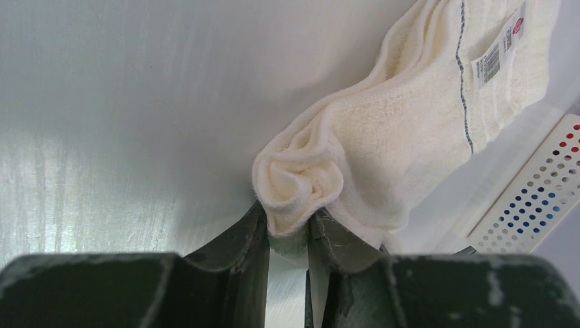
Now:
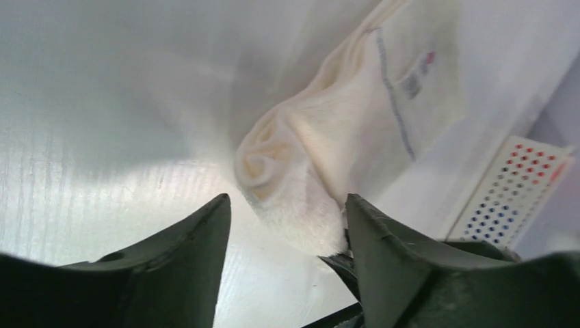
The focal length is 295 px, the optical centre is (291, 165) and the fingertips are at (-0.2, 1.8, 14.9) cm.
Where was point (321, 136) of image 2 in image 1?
[373, 143]
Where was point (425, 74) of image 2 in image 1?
[508, 48]
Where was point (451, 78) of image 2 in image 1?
[537, 51]
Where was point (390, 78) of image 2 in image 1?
[463, 55]
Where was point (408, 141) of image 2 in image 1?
[469, 131]
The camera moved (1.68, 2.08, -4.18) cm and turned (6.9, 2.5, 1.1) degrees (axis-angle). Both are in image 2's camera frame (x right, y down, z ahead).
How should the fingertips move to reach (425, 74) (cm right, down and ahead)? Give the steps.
Same point in image 1: (508, 48)
Lens distortion: small
With the camera's turn undone = (508, 48) rotated by (-6.9, -2.5, -1.1) degrees = (479, 86)
Disparity in x = 479 - 425 = 54 px
Pixels from centre = 479 - 291 = 188 px
Depth = (focal length * move right - pixels from centre * move ahead) / disparity = (295 * 1.68 - 188 * (-4.18)) / 54 = (495.6 - (-785.84)) / 54 = 1281.44 / 54 = 23.7 cm
Right of the camera = (x - centre x) * depth / focal length = (425 - 291) * 23.7 / 295 = 10.8 cm
Down from the camera = (y - centre y) * depth / focal length = (74 - 165) * 23.7 / 295 = -7.3 cm
From the fingertips = (right, down, depth) - fingertips = (10.8, -7.3, 23.7) - (-0.2, 1.8, 14.9) = (11.0, -9.1, 8.8) cm
If I closed now, would that point be between the fingertips? no
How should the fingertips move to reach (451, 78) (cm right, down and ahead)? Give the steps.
Same point in image 1: (537, 51)
Lens distortion: small
With the camera's turn undone = (537, 51) rotated by (-6.9, -2.5, -1.1) degrees = (506, 89)
Disparity in x = 506 - 451 = 55 px
Pixels from centre = 506 - 291 = 215 px
Depth = (focal length * move right - pixels from centre * move ahead) / disparity = (295 * 1.68 - 215 * (-4.18)) / 55 = (495.6 - (-898.7)) / 55 = 1394.3 / 55 = 25.4 cm
Right of the camera ≈ 13.9 cm
Down from the camera ≈ -7.6 cm
From the fingertips = (right, down, depth) - fingertips = (13.9, -7.6, 25.4) - (-0.2, 1.8, 14.9) = (14.1, -9.4, 10.5) cm
If I closed now, would that point be between the fingertips? no
